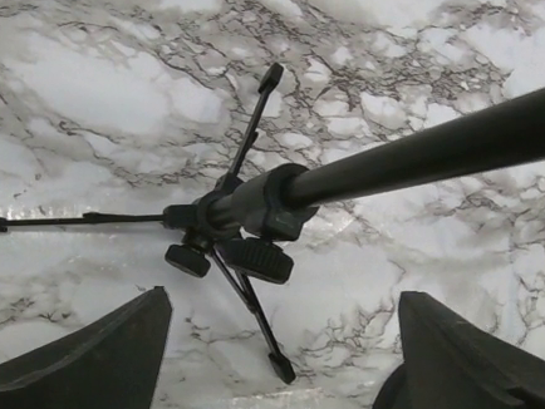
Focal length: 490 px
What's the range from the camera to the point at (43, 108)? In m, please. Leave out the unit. 0.275
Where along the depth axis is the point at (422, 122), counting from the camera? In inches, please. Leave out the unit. 14.5
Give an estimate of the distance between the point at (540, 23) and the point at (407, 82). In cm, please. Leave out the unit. 16.5
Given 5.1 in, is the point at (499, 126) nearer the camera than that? yes
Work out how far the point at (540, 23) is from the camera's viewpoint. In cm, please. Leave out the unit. 42.9
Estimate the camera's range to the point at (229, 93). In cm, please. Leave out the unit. 31.4
